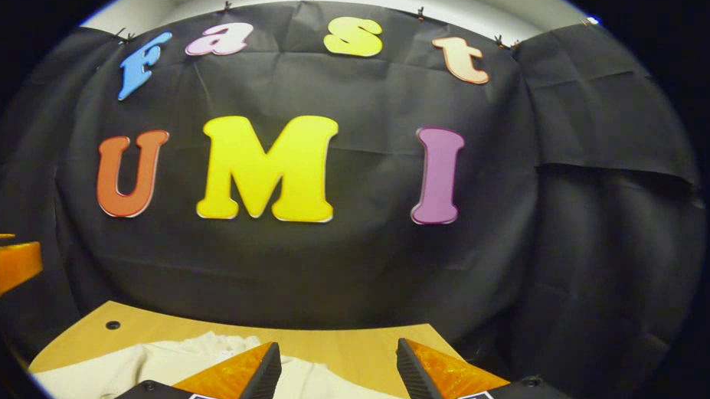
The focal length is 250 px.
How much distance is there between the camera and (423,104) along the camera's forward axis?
68.8 cm

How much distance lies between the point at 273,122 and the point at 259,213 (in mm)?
280

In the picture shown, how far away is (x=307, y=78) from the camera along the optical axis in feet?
2.09

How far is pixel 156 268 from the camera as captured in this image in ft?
1.71

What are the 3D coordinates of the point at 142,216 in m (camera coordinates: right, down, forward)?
(-0.618, 0.026, 0.515)

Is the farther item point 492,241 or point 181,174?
point 492,241

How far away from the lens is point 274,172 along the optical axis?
1.991ft

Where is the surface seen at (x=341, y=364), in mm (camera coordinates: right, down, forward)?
(-27, 434, 450)

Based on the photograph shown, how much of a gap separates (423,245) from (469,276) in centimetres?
22.0

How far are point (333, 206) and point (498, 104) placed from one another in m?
0.72

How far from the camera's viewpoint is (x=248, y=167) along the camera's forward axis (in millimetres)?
596

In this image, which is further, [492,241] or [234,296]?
[492,241]

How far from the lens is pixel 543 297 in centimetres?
56.5

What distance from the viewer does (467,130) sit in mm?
703

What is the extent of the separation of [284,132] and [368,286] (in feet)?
1.76

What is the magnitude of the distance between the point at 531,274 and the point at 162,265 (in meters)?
1.20

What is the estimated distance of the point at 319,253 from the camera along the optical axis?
62.3 centimetres

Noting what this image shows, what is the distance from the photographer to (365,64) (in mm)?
670

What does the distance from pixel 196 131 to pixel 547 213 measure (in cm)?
113.6

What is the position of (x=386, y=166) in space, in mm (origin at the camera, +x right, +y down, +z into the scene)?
(85, -103, 657)

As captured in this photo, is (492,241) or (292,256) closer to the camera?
(292,256)
